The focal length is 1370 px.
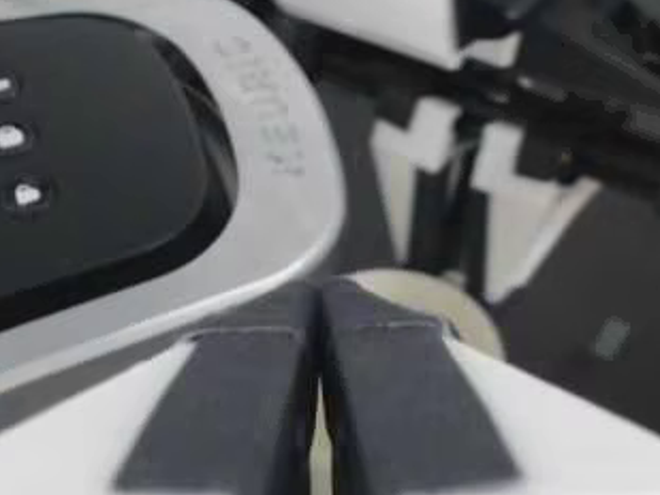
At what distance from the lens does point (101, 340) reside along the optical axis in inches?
9.73

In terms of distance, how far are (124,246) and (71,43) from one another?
0.06 metres

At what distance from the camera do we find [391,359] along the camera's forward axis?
97 millimetres

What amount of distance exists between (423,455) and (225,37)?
0.23 m

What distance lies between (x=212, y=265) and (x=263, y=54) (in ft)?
0.19

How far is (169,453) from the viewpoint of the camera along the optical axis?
0.08m

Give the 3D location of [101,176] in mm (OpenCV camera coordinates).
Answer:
(-45, -14, 267)

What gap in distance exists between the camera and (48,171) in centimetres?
26.7

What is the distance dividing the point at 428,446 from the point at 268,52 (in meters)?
0.23

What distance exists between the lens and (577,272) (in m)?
0.58

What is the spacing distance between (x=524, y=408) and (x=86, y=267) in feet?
0.59

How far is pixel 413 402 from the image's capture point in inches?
3.41

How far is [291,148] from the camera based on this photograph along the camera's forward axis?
27.9 centimetres

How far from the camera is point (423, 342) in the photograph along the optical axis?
0.10 metres

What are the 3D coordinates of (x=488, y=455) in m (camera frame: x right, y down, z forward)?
(0.009, 0.011, 0.075)

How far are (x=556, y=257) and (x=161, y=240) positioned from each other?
1.145 feet

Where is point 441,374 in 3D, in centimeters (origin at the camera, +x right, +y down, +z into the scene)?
(0.8, 0.9, 9.3)

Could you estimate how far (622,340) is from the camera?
0.56 metres
